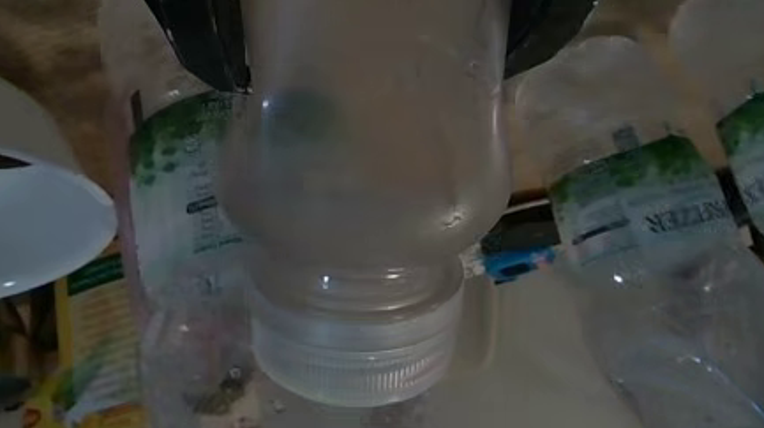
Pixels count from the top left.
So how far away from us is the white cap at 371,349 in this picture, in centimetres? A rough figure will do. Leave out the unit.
9
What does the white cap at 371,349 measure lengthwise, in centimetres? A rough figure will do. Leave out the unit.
3
